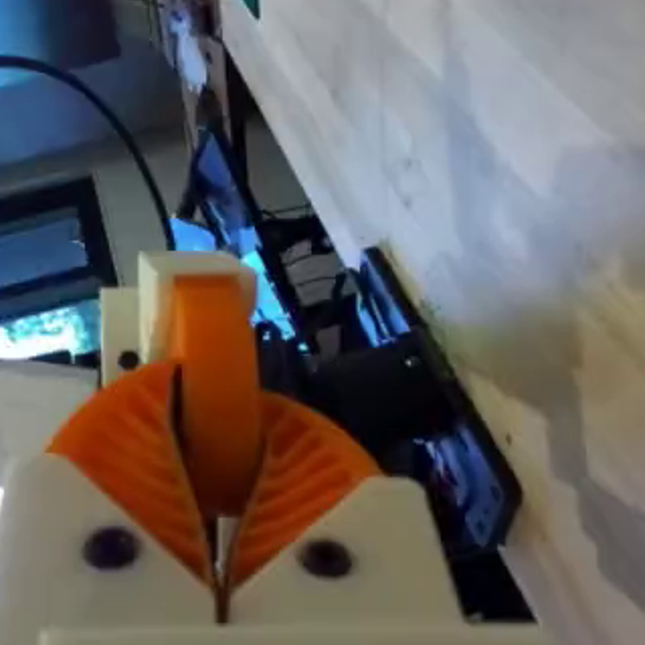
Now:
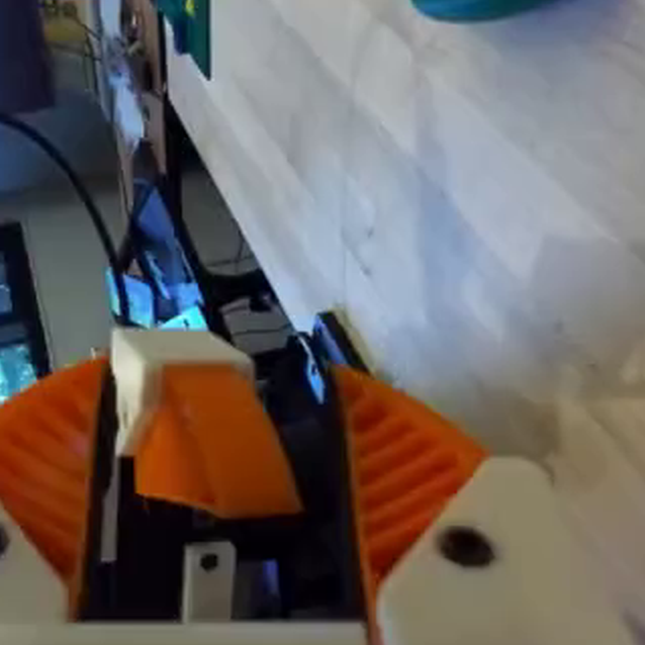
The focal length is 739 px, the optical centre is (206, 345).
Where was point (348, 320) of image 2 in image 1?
[393, 255]
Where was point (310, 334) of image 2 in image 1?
[357, 270]
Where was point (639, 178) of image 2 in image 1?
[644, 89]
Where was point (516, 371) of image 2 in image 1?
[541, 291]
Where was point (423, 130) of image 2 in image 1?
[450, 54]
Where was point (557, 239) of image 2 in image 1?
[572, 156]
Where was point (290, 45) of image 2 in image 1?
out of view
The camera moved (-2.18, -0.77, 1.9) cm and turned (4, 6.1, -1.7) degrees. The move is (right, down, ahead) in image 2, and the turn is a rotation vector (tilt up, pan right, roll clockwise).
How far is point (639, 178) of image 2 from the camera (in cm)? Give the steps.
Same point in image 1: (644, 89)
Lens distortion: small
Without the rotation = (644, 89) rotated by (-4, -6.1, 1.7) degrees = (542, 169)
Shift in x = 542 - 639 = -97 px
Pixels from centre = 542 - 206 = 336 px
Depth = (focal length * move right - pixels from centre * move ahead) / shift = (739 * (-2.18) - 336 * 1.9) / (-97) = (-1611.02 - 638.4) / (-97) = -2249.42 / (-97) = 23.2 cm
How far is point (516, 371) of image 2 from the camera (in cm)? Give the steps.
Same point in image 1: (541, 291)
Lens distortion: small
Without the rotation = (541, 291) rotated by (-4, -6.1, 1.7) degrees = (450, 352)
Shift in x = 450 - 516 = -66 px
Pixels from centre = 450 - 206 = 244 px
Depth = (focal length * move right - pixels from centre * move ahead) / shift = (739 * (-2.18) - 244 * 1.9) / (-66) = (-1611.02 - 463.6) / (-66) = -2074.62 / (-66) = 31.4 cm
